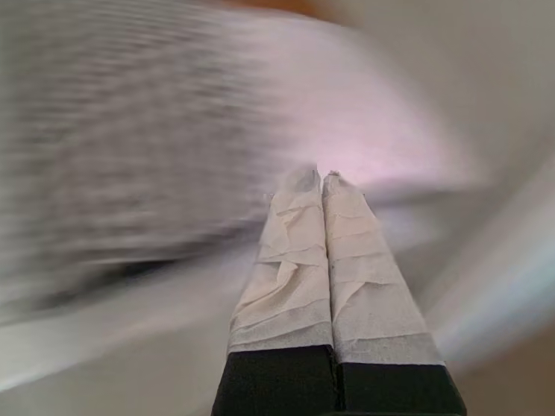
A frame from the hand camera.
(1) Which is the far one, point column 118, row 70 or point column 488, row 184?
Solution: Point column 488, row 184.
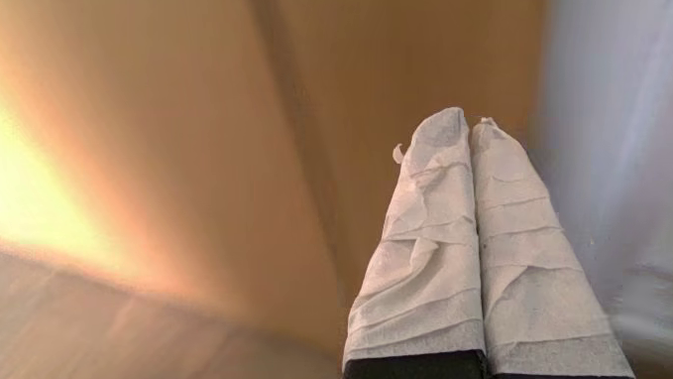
(2) Which is the far one, point column 649, row 141 or point column 226, row 365?
Solution: Point column 226, row 365.
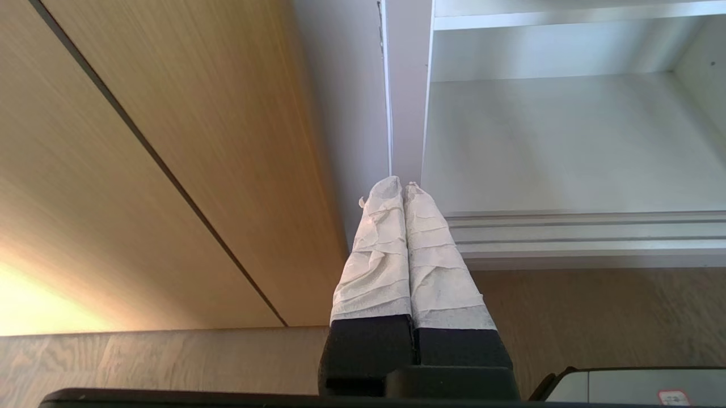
(3) Which is the far one, point column 308, row 341 or point column 367, row 88?
Solution: Point column 308, row 341.
